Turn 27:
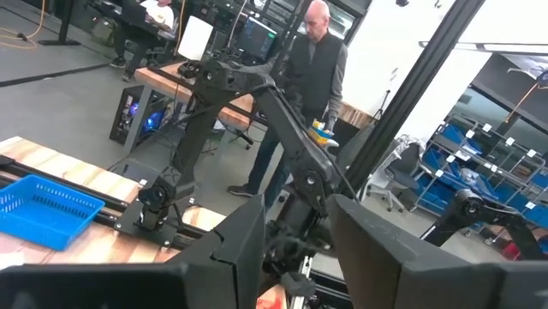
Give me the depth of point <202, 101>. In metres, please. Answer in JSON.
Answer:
{"answer_m": 0.51}
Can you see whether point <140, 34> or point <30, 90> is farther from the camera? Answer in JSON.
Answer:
{"answer": "point <140, 34>"}
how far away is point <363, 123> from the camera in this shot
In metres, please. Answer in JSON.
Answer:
{"answer_m": 4.81}
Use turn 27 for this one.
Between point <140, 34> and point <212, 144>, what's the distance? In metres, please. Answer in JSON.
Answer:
{"answer_m": 2.11}
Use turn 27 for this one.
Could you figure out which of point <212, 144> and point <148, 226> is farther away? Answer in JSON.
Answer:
{"answer": "point <212, 144>"}
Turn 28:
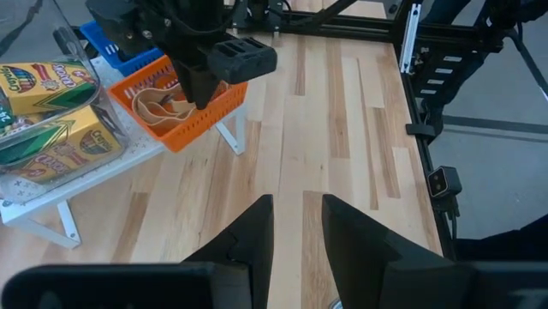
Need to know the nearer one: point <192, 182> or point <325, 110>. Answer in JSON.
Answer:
{"answer": "point <192, 182>"}
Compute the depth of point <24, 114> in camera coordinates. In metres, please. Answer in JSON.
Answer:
{"answer_m": 0.33}
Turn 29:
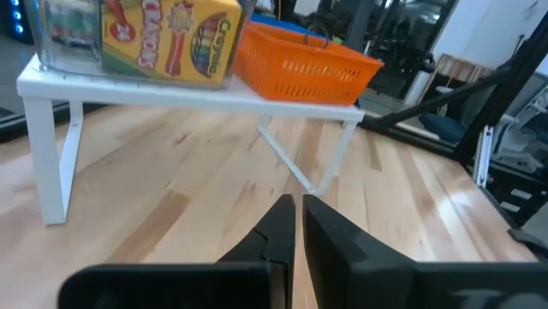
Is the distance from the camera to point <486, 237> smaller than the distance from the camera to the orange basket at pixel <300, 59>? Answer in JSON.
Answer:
{"answer": false}
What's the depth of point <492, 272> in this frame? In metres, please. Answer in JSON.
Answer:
{"answer_m": 0.04}
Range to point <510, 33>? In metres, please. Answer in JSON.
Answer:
{"answer_m": 3.87}
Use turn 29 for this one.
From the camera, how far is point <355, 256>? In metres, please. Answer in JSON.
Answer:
{"answer_m": 0.06}
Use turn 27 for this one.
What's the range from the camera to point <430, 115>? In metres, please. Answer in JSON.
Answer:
{"answer_m": 3.92}
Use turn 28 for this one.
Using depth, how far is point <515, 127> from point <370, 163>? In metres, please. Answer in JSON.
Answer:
{"answer_m": 1.79}
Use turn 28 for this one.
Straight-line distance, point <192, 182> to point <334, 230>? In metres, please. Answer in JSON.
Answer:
{"answer_m": 0.44}
